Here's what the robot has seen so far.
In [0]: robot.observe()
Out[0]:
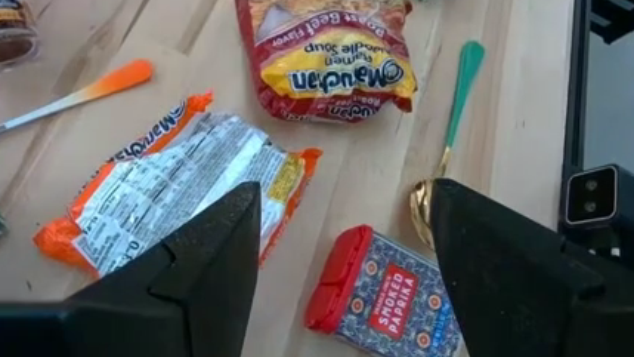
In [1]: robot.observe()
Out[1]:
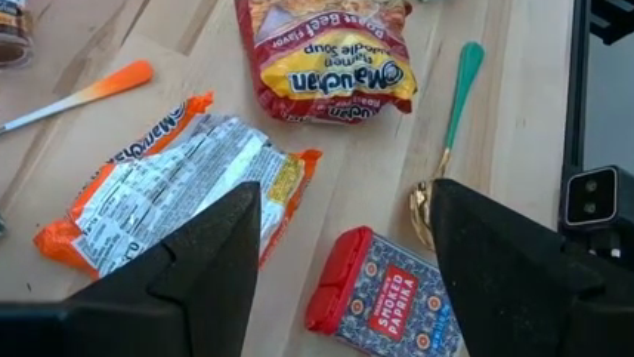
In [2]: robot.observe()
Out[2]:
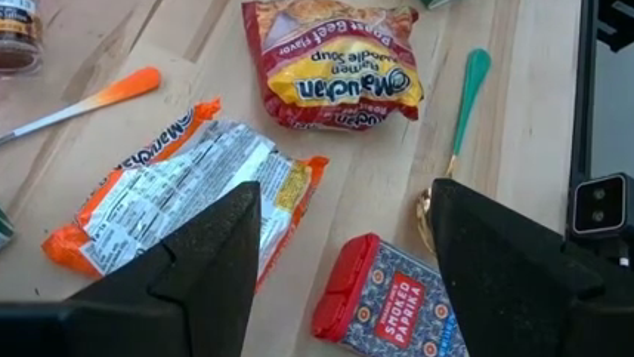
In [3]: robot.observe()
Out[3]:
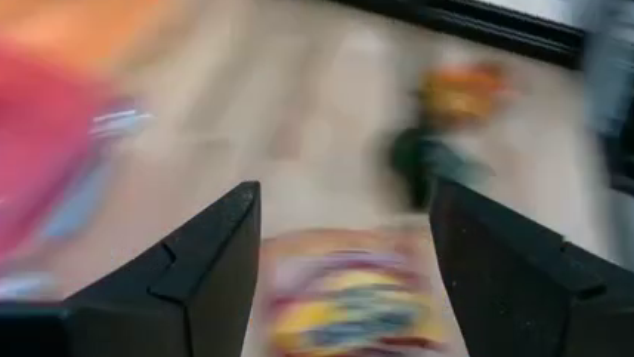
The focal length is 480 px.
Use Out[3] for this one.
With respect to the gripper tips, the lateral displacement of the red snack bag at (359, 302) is 2.6 cm to the right.
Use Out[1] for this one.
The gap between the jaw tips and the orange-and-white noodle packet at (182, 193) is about 18.0 cm.
